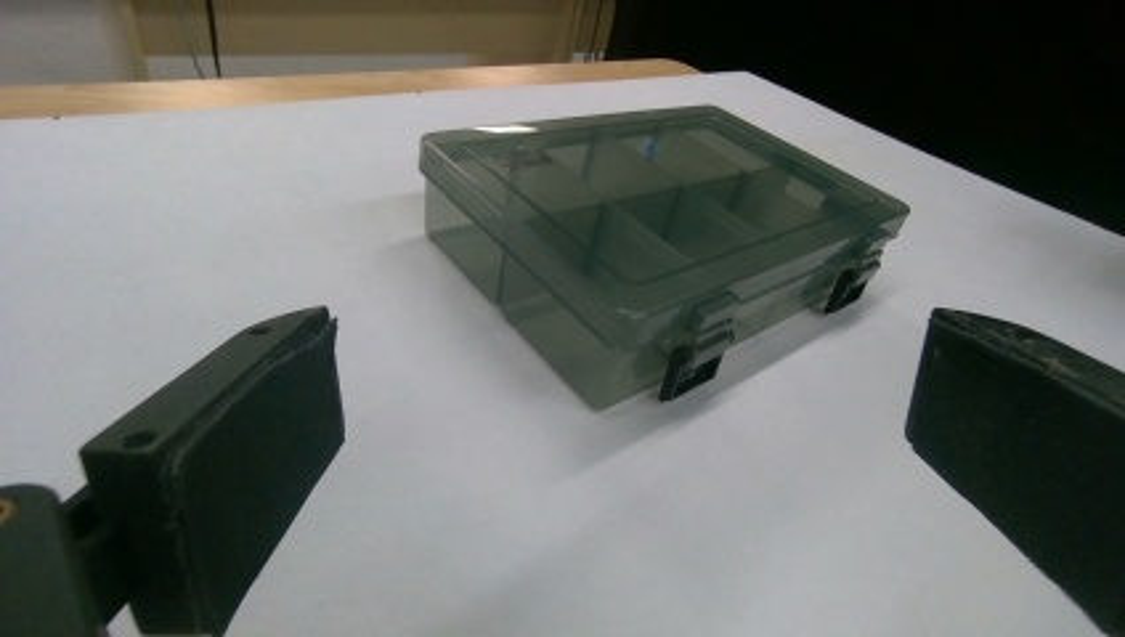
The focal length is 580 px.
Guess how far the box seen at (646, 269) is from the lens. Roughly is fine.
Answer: 19 cm
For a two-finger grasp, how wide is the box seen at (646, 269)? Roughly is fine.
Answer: 20 cm
